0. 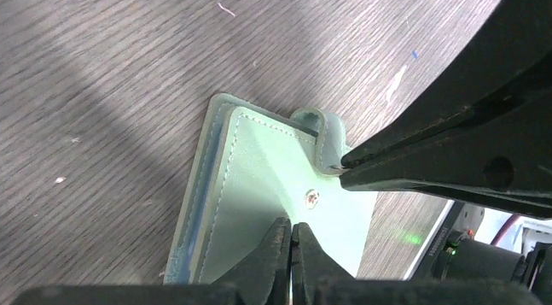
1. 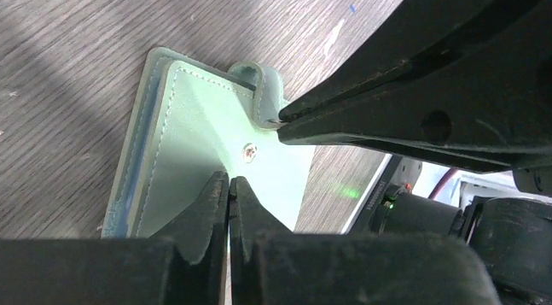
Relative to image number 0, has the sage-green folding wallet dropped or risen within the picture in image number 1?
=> Risen
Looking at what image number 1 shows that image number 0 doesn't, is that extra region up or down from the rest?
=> Down
